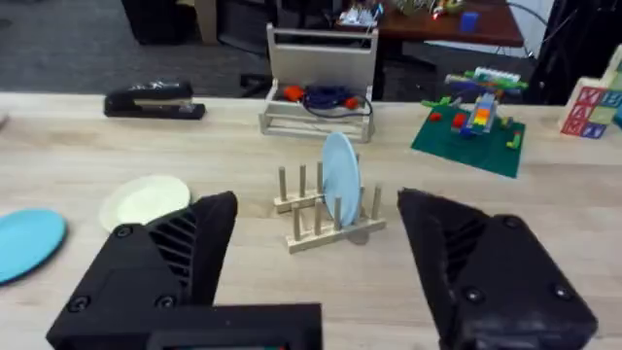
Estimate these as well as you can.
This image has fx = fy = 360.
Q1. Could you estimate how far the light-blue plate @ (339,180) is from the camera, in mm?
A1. Maybe 429 mm.

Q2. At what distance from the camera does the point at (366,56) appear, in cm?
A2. It's 59.5 cm away.

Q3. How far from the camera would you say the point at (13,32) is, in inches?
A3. Roughly 137.3 in.

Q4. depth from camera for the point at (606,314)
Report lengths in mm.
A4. Its depth is about 369 mm.

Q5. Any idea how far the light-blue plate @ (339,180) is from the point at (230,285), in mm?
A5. Just about 173 mm.

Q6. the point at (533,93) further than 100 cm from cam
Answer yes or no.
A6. yes

